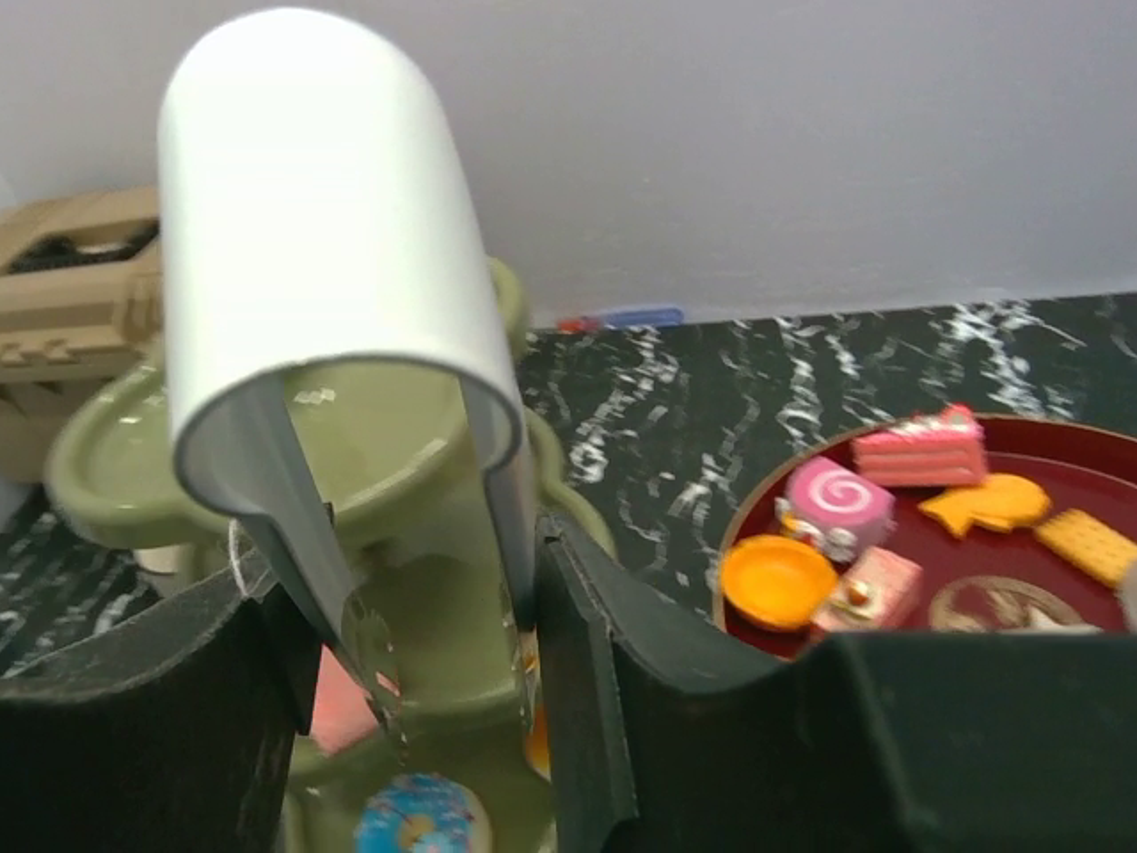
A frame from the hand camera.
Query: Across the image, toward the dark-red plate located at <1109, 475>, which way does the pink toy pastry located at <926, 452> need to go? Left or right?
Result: right
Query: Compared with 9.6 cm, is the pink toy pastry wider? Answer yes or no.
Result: no
